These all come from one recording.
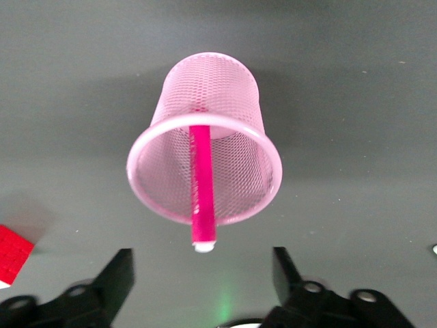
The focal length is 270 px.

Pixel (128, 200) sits 12.5in from the camera.
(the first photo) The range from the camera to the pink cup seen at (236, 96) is 6.1in.
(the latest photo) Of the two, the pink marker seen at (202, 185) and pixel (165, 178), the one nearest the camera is the pink marker seen at (202, 185).
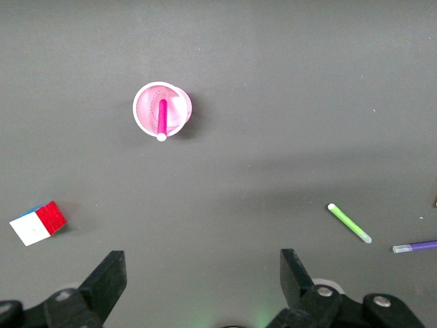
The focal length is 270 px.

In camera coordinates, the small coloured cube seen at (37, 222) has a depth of 20.7in.
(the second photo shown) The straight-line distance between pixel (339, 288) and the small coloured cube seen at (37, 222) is 27.0in.
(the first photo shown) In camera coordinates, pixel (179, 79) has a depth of 6.9in.
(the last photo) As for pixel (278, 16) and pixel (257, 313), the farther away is pixel (257, 313).
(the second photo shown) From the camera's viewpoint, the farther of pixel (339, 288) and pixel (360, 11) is pixel (339, 288).
